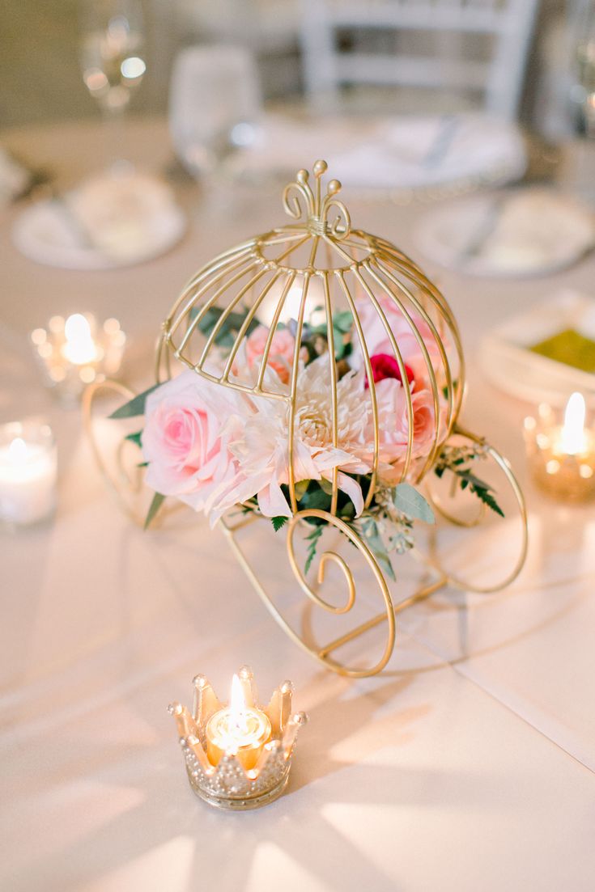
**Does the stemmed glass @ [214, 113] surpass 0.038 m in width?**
yes

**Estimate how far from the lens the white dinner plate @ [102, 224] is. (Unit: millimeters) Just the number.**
1394

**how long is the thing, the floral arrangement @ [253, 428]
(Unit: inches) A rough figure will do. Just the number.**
9

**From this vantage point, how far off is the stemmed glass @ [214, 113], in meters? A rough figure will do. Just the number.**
1.36

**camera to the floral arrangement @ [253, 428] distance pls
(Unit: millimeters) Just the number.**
848

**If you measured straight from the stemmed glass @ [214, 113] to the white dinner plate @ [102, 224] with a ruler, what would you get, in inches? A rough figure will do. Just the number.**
6

